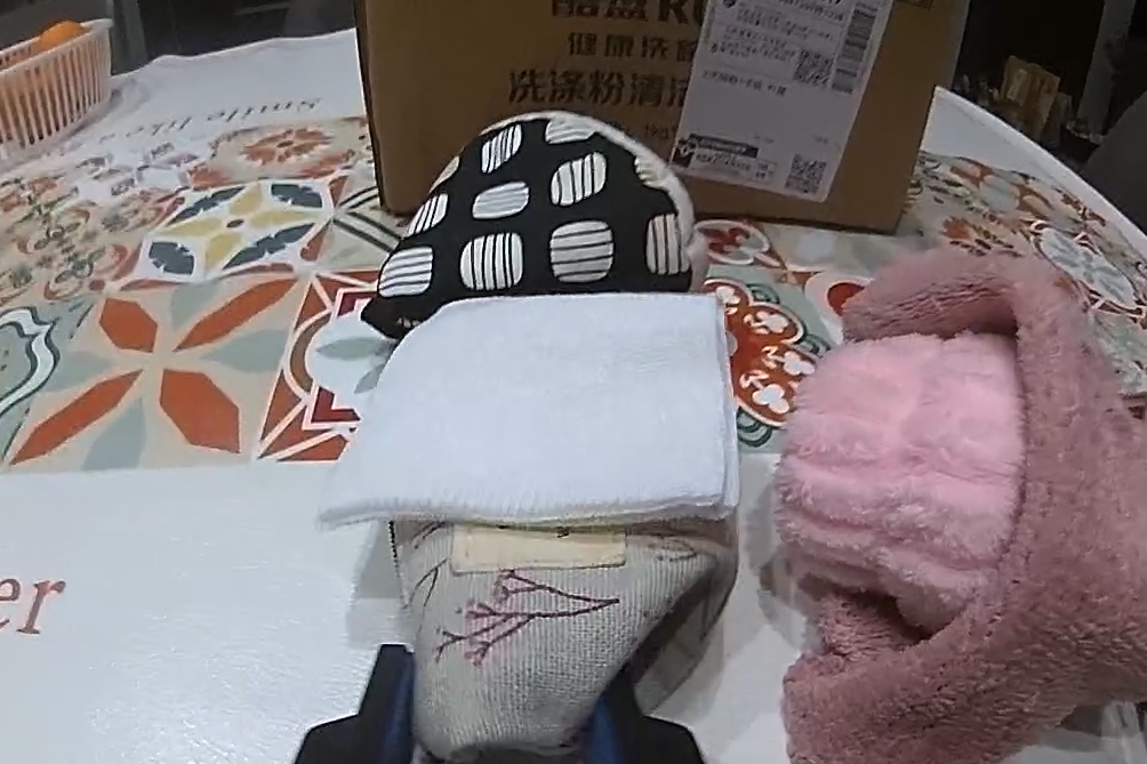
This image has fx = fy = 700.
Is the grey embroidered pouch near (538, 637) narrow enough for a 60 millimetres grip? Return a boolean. True
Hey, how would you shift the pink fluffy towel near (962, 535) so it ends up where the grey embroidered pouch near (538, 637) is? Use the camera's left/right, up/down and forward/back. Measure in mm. Left: 70 millimetres; down: 15 millimetres; forward: 8 millimetres
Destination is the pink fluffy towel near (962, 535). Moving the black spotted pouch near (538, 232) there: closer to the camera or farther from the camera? Closer
